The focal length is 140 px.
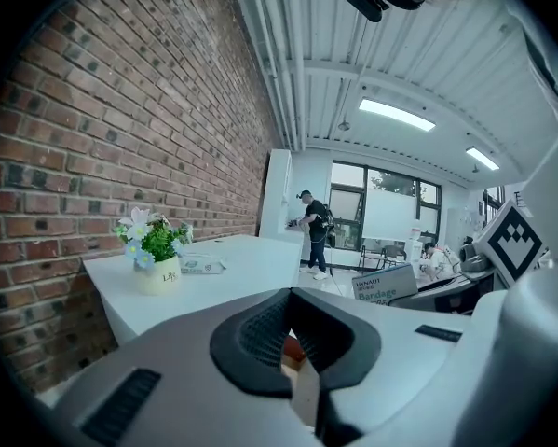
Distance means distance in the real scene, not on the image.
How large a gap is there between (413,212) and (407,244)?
86.8 centimetres

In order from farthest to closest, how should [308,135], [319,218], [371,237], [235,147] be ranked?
1. [371,237]
2. [308,135]
3. [319,218]
4. [235,147]

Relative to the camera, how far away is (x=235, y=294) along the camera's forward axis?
0.336 meters

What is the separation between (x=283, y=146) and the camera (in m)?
2.684

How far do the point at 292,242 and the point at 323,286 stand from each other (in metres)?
0.915

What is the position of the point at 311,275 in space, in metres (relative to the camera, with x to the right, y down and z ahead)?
(0.565, 0.917, 2.345)

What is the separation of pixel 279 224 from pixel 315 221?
0.741 m

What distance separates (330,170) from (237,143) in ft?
7.587

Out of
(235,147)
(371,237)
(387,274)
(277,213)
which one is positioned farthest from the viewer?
(371,237)

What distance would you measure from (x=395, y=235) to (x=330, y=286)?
2360 mm

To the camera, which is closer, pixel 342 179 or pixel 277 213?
pixel 277 213

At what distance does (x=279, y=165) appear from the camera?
175.9 centimetres

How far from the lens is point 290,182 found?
7.558ft

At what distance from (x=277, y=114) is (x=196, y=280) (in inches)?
89.61

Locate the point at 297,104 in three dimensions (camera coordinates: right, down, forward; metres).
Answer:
(0.239, -1.623, 1.585)

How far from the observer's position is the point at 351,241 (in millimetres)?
3041

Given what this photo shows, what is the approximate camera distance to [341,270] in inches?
110.73

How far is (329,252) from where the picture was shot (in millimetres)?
2926

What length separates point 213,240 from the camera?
90.7 centimetres

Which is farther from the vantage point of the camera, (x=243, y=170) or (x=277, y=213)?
(x=277, y=213)

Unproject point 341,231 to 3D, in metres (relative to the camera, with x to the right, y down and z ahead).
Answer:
(1.427, 0.194, 3.054)

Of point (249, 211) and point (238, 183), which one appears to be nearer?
point (238, 183)

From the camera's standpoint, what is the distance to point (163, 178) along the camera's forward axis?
51.0 cm
